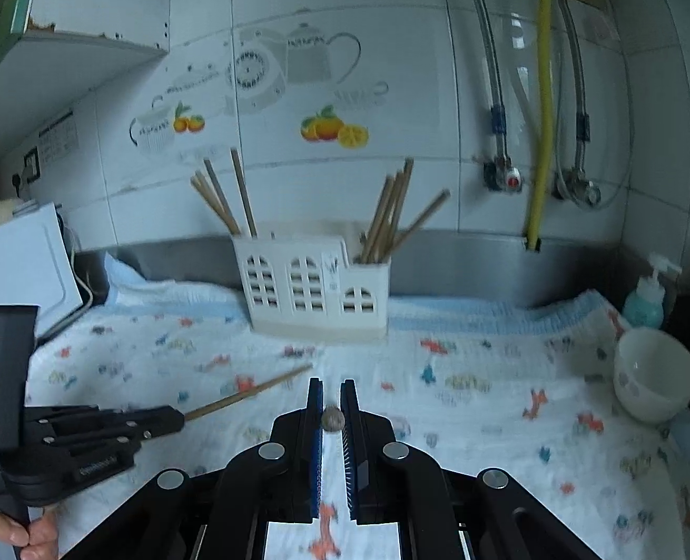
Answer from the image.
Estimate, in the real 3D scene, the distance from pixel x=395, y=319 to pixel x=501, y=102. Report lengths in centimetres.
Roughly 34.9 cm
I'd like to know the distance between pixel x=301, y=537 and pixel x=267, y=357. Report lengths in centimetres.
Roughly 23.9 cm
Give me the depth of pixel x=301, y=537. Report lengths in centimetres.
Roughly 18.0 cm
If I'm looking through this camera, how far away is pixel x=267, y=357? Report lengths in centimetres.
Roughly 39.0 cm
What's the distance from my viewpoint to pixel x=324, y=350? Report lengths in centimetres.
Roughly 39.8 cm
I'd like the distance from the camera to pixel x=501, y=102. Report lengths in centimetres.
Roughly 35.7 cm
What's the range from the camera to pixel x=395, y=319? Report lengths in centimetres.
Roughly 46.4 cm
